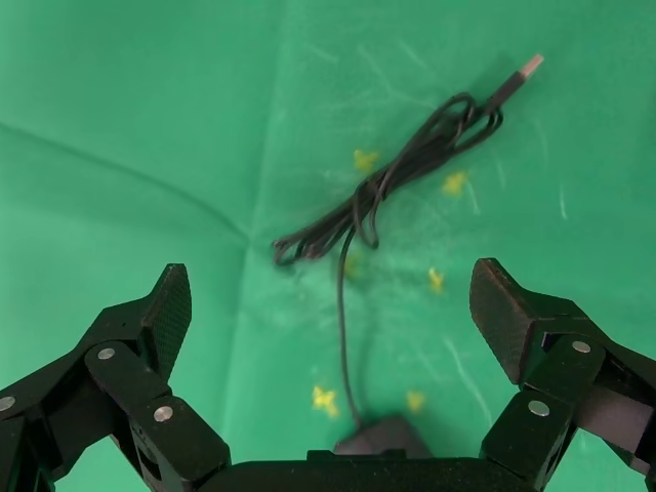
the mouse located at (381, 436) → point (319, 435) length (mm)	40
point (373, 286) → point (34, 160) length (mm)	205
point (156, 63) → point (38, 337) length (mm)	169
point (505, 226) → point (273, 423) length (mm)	188
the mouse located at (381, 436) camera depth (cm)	28
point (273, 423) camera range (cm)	27
